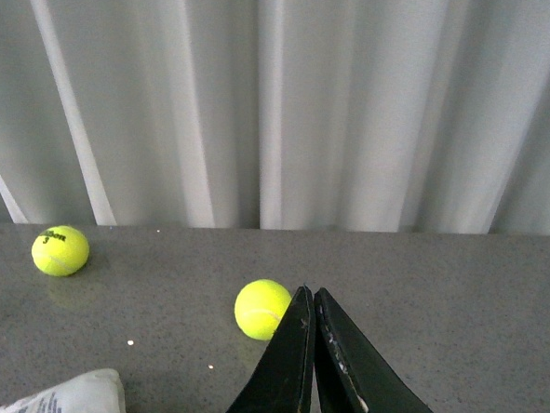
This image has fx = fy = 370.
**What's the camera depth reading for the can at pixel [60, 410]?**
roughly 286mm

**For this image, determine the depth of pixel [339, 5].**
roughly 460mm

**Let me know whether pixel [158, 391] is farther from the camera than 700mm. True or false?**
false

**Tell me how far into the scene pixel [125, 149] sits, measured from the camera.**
roughly 562mm

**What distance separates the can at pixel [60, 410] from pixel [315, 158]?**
roughly 435mm

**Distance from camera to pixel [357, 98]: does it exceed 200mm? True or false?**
true

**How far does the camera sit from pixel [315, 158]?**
roughly 570mm

